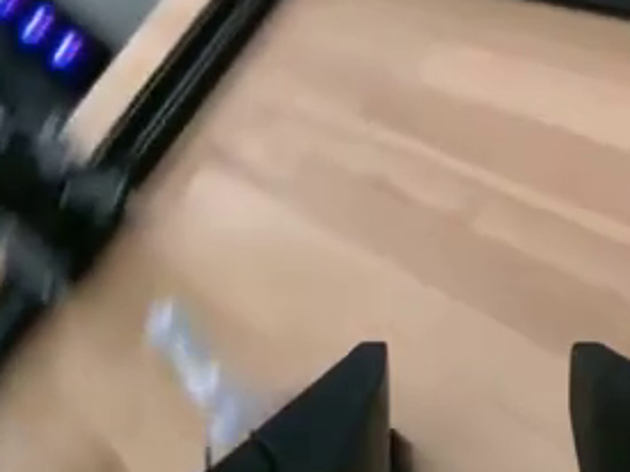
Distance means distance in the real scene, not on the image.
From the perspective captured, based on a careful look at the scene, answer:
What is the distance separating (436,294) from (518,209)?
80 mm

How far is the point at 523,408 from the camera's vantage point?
428 mm

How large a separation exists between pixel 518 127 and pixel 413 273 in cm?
13.1

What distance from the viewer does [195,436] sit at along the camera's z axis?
561 mm

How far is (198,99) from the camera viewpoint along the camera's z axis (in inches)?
29.68

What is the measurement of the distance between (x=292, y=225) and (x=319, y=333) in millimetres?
104

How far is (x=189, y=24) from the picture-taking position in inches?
32.31

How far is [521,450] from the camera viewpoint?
418mm

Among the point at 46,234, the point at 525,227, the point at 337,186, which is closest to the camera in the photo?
the point at 525,227

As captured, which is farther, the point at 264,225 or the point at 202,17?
the point at 202,17

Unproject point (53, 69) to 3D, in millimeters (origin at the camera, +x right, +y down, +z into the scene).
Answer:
(-755, -487, 2312)

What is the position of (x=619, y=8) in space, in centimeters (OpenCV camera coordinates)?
(22.0, -16.5, 51.5)

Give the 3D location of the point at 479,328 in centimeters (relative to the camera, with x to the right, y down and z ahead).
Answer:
(10.6, 5.9, 46.8)

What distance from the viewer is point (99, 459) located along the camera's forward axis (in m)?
0.604

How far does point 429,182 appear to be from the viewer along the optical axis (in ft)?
1.796

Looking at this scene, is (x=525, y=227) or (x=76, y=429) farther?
(x=76, y=429)

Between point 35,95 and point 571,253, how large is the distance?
2035mm

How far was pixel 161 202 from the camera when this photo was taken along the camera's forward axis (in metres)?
0.714

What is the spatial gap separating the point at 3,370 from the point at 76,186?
18.2 centimetres

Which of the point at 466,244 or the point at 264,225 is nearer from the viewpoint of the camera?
the point at 466,244

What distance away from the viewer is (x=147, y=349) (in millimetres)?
633

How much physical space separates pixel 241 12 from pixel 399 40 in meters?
0.200

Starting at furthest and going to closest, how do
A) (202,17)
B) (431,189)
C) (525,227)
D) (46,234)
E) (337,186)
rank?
1. (202,17)
2. (46,234)
3. (337,186)
4. (431,189)
5. (525,227)
